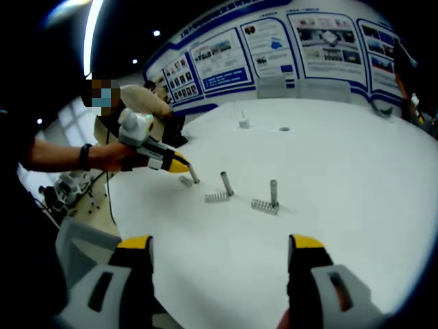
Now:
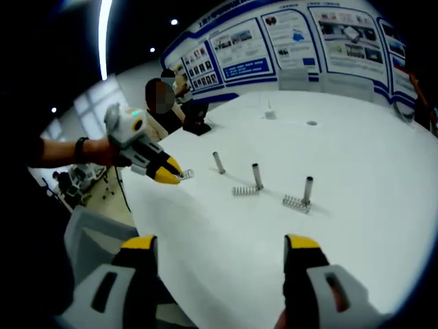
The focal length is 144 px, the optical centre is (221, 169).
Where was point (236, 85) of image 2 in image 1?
[215, 95]
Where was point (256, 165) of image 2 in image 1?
[225, 173]
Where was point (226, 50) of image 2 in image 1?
[206, 61]
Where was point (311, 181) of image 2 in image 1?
[276, 184]
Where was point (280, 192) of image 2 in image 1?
[249, 197]
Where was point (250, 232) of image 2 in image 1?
[222, 234]
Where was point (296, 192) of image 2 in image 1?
[264, 196]
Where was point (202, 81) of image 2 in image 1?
[182, 92]
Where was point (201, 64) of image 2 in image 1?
[181, 76]
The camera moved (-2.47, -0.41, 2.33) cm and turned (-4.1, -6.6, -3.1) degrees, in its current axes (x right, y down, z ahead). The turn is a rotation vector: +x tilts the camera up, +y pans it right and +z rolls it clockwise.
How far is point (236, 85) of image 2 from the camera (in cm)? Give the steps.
In image 1: (215, 95)
Lens distortion: too large to triangulate
Depth by eye ≈ 246.7 cm
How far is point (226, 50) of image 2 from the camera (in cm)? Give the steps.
In image 1: (206, 61)
Lens distortion: too large to triangulate
Depth by eye ≈ 198.1 cm
